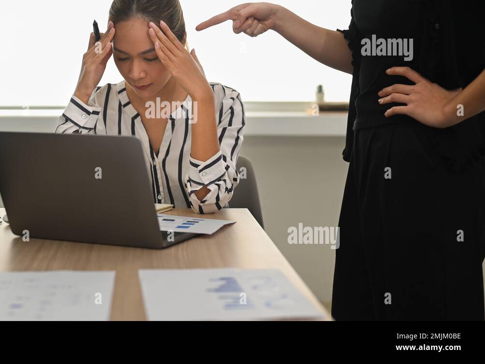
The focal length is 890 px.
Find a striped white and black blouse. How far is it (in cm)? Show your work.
Location: (173, 146)
Edge pixels: (69, 103), (238, 176)
Span in the image = √((238 - 69)² + (176 - 103)²) = 184 px
True span ≈ 43.5 cm
Distance from the camera = focal length × true span / span in the image = 890 × 43.5 / 184 = 210.4 cm
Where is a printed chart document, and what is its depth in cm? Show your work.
Location: (221, 294)
Edge pixels: (141, 290), (322, 314)
Span in the image = √((322 - 141)² + (314 - 290)²) = 183 px
True span ≈ 27.3 cm
Distance from the camera = focal length × true span / span in the image = 890 × 27.3 / 183 = 132.8 cm
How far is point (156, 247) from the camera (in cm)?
154.0
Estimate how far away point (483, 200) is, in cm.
171.1
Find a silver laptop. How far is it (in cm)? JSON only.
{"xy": [77, 188], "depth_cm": 153.6}
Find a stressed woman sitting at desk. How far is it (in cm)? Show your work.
Location: (161, 101)
Edge pixels: (110, 5), (217, 209)
Span in the image = √((217 - 110)² + (209 - 5)²) = 230 px
True span ≈ 53.4 cm
Distance from the camera = focal length × true span / span in the image = 890 × 53.4 / 230 = 206.6 cm
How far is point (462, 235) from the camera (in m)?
1.69
